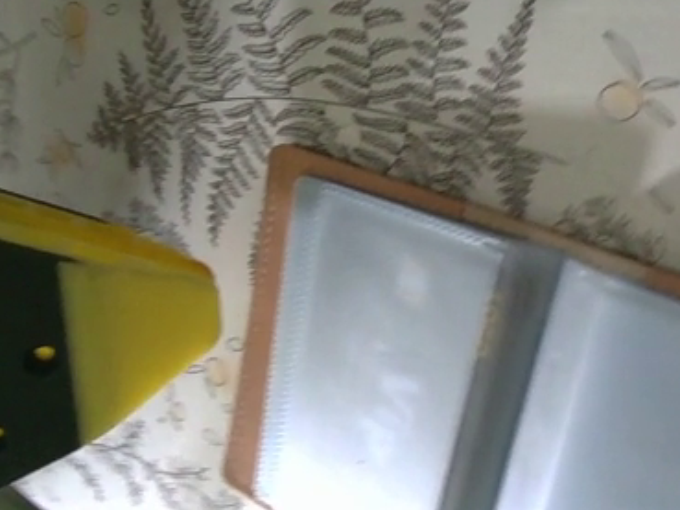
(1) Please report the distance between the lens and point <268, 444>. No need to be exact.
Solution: 21 centimeters
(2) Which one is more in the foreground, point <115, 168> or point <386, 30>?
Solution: point <386, 30>
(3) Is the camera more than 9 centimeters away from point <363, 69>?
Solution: yes
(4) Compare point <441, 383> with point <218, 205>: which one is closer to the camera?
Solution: point <441, 383>
